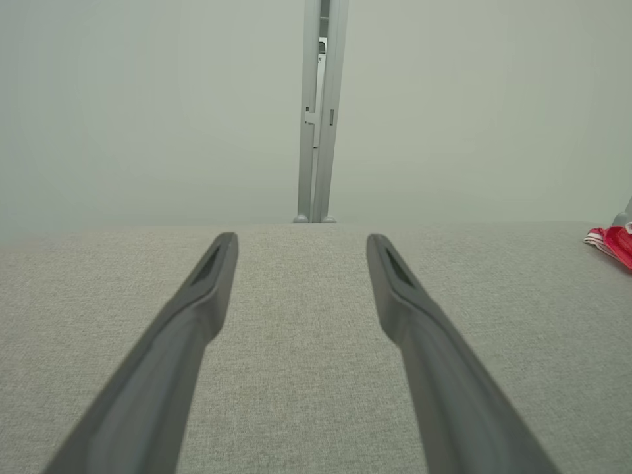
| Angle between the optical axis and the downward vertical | 60° |
